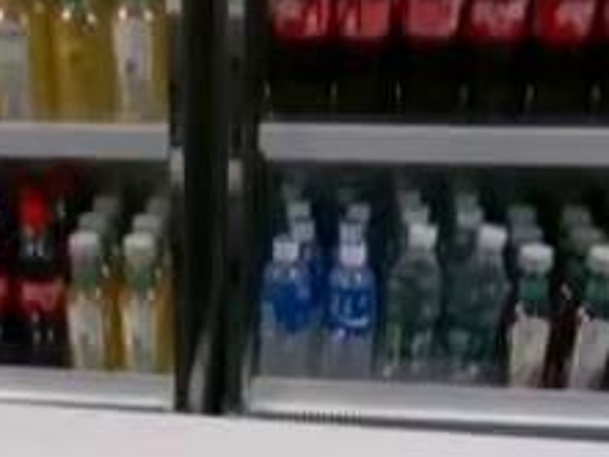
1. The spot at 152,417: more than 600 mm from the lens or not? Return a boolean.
false
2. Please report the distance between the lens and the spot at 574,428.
1131 mm
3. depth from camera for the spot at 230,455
362 mm
